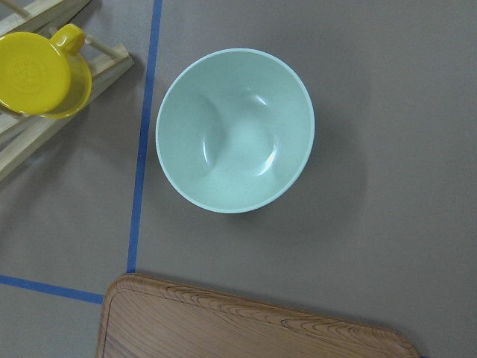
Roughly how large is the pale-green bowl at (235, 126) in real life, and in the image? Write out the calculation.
True size ≈ 13.4 cm
Edges: (235, 48), (235, 212)
Size in pixels = 212 - 48 = 164 px
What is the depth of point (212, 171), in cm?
33.3
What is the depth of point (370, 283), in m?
0.297
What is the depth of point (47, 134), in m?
0.392
